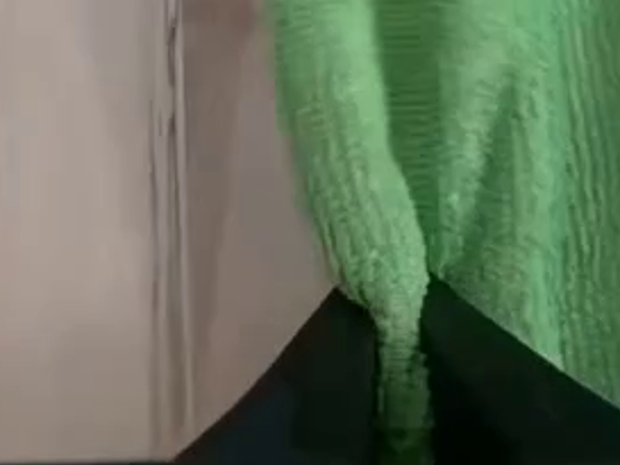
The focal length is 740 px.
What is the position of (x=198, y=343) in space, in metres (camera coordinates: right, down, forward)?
(-0.016, 0.016, 0.112)

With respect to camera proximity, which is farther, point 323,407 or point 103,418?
point 103,418

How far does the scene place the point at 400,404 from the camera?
9.0cm

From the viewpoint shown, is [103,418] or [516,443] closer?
[516,443]

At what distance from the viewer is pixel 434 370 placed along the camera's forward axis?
8.2cm

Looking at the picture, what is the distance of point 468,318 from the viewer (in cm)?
9.0

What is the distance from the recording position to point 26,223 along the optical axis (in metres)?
0.118

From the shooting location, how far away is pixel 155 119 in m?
0.116

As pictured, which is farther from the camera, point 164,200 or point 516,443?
point 164,200

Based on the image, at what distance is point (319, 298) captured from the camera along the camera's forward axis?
0.110 m

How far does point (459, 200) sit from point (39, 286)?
0.066 meters

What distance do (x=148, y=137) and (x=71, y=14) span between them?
0.026 metres

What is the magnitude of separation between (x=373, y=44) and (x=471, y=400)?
60mm

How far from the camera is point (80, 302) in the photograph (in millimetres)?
116

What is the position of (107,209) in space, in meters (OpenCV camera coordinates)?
(-0.031, -0.004, 0.116)

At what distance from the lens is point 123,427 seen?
113 mm

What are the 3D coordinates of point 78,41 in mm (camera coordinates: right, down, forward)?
(-38, -31, 120)

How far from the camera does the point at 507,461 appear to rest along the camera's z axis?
6.1 centimetres

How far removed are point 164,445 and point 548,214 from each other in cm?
6.5
